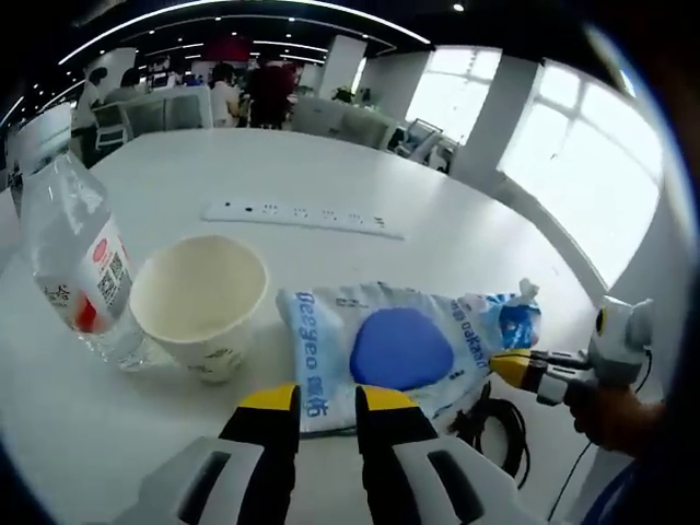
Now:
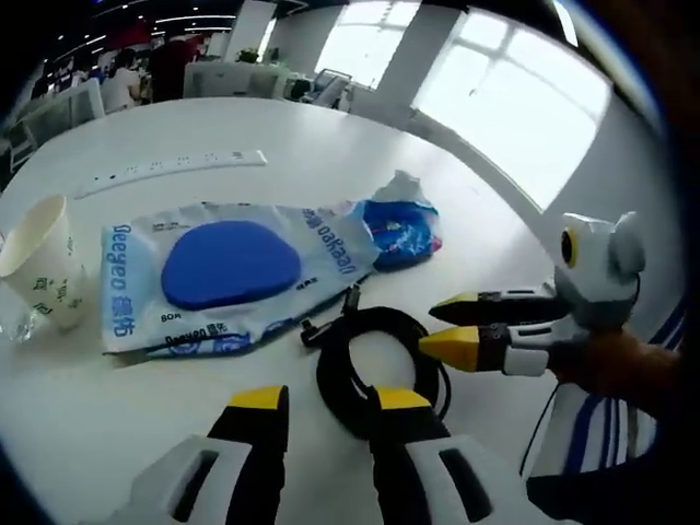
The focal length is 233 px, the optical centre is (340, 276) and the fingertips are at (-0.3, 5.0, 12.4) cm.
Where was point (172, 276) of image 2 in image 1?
[361, 358]
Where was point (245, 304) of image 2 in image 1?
[415, 390]
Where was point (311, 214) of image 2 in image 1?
[455, 307]
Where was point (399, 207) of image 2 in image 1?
[518, 309]
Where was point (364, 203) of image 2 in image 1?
[500, 307]
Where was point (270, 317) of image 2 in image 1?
[435, 404]
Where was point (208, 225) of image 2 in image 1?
[386, 310]
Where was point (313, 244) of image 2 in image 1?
[458, 337]
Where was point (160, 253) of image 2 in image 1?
[345, 332]
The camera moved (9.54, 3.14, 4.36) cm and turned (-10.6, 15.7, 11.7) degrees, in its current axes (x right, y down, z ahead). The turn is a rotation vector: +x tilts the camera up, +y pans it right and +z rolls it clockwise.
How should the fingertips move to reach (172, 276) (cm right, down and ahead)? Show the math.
In image 1: (361, 358)
Lens distortion: too large to triangulate
Depth ≈ 13.6 cm
Right of the camera ≈ -12.2 cm
Down from the camera ≈ 0.0 cm
From the fingertips = (right, down, depth) − fingertips = (-12.2, 0.0, 13.6) − (-0.3, 5.0, 12.4) = (-11.9, -5.0, 1.2) cm
Between the fingers? no
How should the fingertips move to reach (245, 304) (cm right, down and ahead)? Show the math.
In image 1: (415, 390)
Lens distortion: too large to triangulate
Depth ≈ 15.6 cm
Right of the camera ≈ -6.8 cm
Down from the camera ≈ 2.0 cm
From the fingertips = (right, down, depth) − fingertips = (-6.8, 2.0, 15.6) − (-0.3, 5.0, 12.4) = (-6.5, -3.0, 3.2) cm
Between the fingers? no
